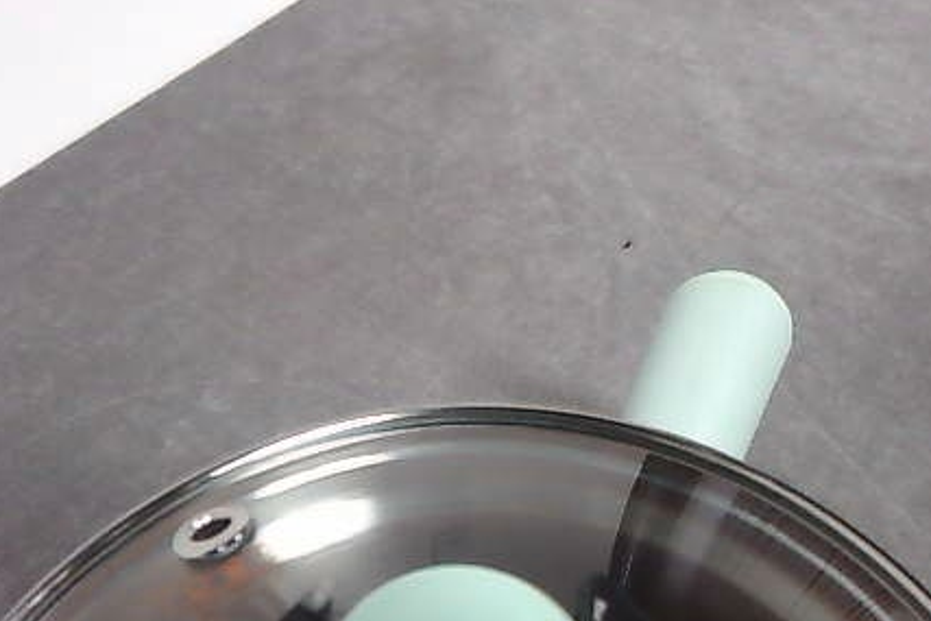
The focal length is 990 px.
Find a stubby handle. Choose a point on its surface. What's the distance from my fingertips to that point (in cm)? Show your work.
Where the fingertips would meet: at (465, 617), depth ≈ 12.3 cm
Stubby handle: at (718, 347), depth ≈ 22.3 cm
Forward = object depth - fingertip depth = 22.3 - 12.3 = 10.0 cm
Right of the fingertips ≈ 5.8 cm
Down from the fingertips ≈ -3.7 cm
Distance = √(forward² + right² + down²) = √(10.0² + 5.8² + (-3.7)²) = 12.1 cm
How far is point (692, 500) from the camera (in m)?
0.18
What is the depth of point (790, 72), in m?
0.53
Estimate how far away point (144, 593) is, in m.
0.17
